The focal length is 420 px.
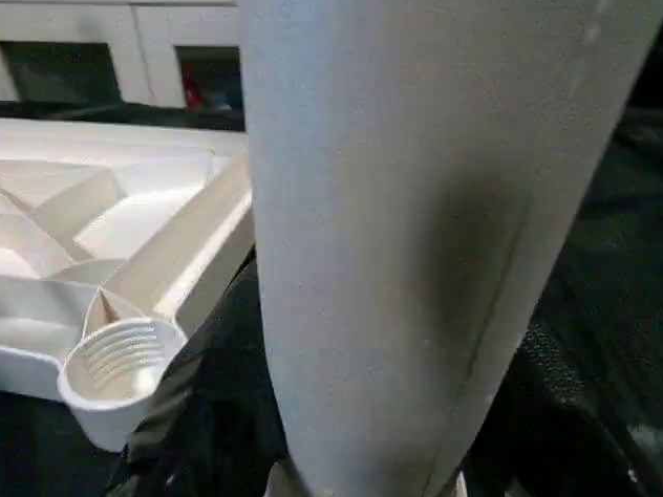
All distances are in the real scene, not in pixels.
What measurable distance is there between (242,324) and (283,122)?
40mm

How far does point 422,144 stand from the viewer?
0.044m

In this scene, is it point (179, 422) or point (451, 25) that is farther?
point (179, 422)

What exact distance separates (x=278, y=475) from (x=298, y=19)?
0.255 ft

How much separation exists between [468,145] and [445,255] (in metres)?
0.013

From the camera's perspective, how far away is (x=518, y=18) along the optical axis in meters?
0.038

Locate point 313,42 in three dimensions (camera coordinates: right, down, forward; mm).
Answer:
(-2, -21, 42)

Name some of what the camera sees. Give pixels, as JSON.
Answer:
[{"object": "ribbed ring", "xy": [115, 359]}]

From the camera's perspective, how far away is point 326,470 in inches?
2.90

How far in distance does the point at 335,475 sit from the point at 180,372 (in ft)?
0.109

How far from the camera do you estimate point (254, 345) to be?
2.85 inches

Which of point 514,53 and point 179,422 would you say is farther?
point 179,422

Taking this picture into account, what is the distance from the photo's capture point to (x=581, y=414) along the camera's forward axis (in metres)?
0.060

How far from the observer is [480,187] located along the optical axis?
46 mm

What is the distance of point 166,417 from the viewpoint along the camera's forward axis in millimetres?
61

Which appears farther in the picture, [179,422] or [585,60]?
[179,422]

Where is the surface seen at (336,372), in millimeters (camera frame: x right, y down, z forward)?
(1, 18, 61)

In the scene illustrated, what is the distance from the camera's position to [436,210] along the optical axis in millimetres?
47
